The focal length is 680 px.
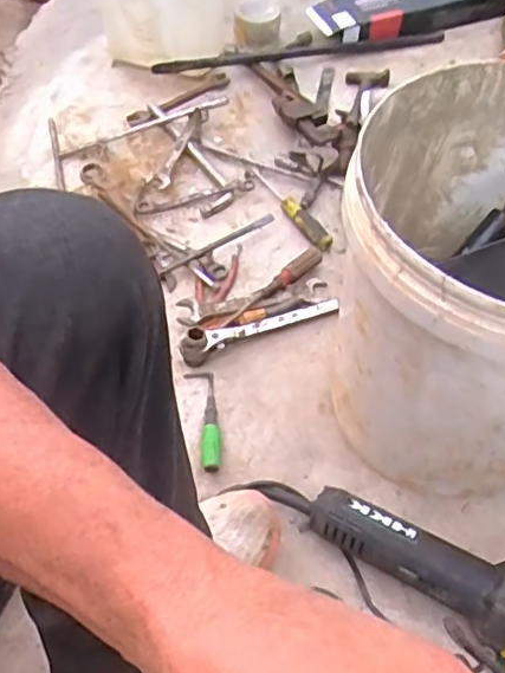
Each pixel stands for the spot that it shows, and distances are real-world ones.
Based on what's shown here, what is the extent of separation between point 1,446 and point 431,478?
57.2 cm

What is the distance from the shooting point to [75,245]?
321mm

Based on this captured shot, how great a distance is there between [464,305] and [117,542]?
1.146 ft

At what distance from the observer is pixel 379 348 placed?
61.2cm

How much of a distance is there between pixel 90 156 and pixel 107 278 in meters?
0.78

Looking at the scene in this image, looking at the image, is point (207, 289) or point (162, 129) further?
point (162, 129)

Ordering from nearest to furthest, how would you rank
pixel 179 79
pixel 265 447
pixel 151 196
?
pixel 265 447 < pixel 151 196 < pixel 179 79

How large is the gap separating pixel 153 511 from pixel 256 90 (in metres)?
1.00

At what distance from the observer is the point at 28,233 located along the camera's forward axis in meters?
0.32

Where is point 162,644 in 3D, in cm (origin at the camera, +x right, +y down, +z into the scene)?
(-2.6, 8.8, 18.9)

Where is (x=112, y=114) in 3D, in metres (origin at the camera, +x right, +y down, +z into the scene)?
(-0.223, -0.355, 1.093)

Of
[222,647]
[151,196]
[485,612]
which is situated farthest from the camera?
[151,196]

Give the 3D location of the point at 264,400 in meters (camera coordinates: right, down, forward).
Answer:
(0.014, 0.078, 0.826)

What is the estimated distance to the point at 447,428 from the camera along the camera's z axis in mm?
619

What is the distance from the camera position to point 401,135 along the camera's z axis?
2.128ft

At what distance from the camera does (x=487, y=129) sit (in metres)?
0.67

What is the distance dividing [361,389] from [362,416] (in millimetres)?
41

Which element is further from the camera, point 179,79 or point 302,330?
point 179,79

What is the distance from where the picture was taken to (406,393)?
0.61 metres

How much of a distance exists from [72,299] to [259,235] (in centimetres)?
67.6

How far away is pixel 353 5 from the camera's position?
115.7cm

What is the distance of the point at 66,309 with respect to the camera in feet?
1.02
